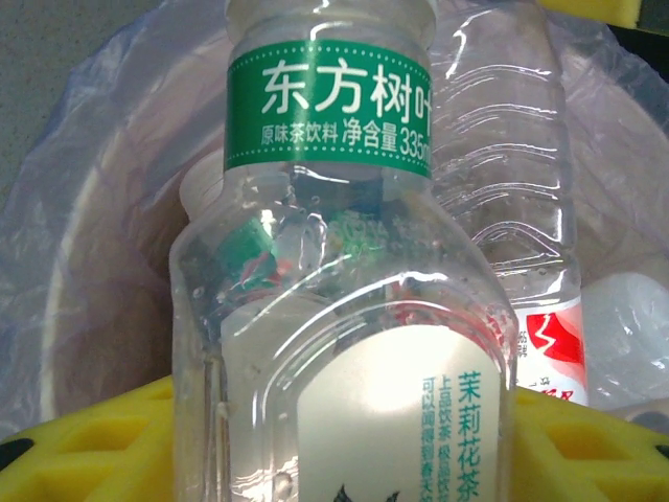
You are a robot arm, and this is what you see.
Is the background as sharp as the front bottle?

No, it's somewhat softer.

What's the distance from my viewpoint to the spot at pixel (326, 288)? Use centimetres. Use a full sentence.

The spot at pixel (326, 288) has a depth from the camera of 6.2cm.

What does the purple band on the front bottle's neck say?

The band is green; it reads 东方树叶.

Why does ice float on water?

Ice floats because it is less dense than liquid water.

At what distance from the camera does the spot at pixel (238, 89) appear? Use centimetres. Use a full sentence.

Measured from the camera, the spot at pixel (238, 89) is 7.7cm away.

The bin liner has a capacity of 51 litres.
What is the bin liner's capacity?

The bin liner holds 51 litres.

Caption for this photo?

Empty tea bottle above a lined bin

